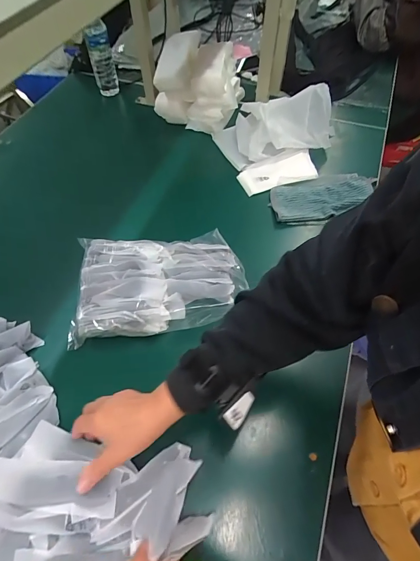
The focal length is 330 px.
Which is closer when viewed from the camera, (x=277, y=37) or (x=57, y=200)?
(x=277, y=37)

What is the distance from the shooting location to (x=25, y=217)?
3.536 ft

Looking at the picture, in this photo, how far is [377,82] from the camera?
1.035 meters

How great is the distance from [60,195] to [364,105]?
0.942 m

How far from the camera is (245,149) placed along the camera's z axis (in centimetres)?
88.3

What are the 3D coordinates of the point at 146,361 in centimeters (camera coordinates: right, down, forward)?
(-11.9, 15.2, 62.3)

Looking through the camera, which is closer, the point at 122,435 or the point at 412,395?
the point at 412,395

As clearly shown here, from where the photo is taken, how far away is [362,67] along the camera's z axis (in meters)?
1.034

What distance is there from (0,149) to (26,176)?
90 mm

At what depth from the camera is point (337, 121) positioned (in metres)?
0.900

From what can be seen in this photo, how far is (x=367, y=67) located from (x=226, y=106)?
55.0 cm

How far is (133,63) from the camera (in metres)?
1.113

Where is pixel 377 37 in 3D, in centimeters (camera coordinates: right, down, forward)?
(52.4, -75.6, 103.7)

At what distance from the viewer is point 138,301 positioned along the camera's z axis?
1.796 feet

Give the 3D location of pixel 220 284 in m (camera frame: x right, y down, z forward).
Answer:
(0.019, 0.007, 0.613)

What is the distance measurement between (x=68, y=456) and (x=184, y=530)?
0.173m

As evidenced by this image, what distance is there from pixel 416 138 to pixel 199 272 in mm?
1294

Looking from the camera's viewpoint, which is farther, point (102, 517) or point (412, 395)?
point (102, 517)

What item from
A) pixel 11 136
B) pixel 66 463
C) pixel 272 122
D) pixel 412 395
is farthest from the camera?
pixel 11 136

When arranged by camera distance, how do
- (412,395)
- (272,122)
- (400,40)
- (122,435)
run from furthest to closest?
1. (400,40)
2. (272,122)
3. (122,435)
4. (412,395)

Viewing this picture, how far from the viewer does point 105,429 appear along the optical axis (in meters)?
0.393

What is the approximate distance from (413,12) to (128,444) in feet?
4.429

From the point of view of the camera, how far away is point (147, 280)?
0.567 metres
